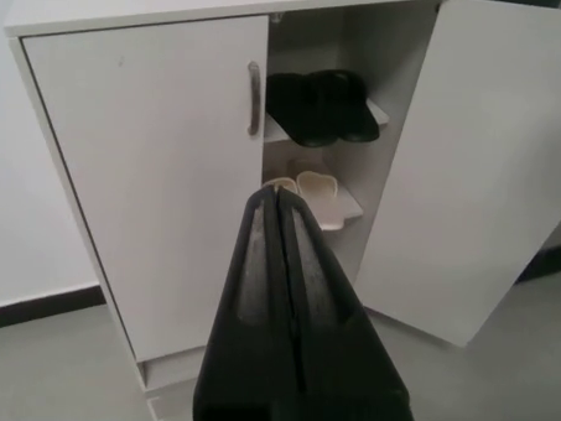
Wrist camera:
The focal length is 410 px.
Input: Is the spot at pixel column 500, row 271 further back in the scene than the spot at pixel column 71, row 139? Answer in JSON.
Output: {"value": true}
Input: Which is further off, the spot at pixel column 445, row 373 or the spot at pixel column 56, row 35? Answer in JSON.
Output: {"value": "spot at pixel column 445, row 373"}
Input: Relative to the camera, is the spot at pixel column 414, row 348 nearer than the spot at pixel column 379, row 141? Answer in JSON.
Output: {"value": false}
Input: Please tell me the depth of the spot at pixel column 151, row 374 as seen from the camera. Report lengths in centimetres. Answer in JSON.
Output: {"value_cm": 93.7}
